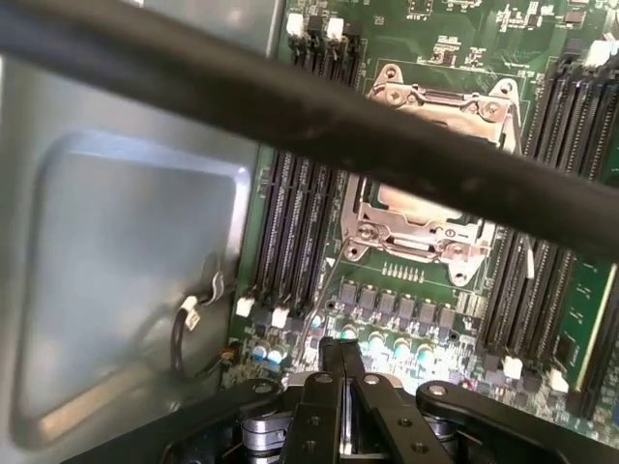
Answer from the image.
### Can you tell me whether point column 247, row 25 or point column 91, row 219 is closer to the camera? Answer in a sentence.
Point column 91, row 219 is in front.

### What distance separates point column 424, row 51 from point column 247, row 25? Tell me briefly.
Close to 8.7cm.

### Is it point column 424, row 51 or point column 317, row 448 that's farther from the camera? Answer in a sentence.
Point column 424, row 51 lies farther out.

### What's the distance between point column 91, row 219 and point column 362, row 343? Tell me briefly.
roughly 14.7cm

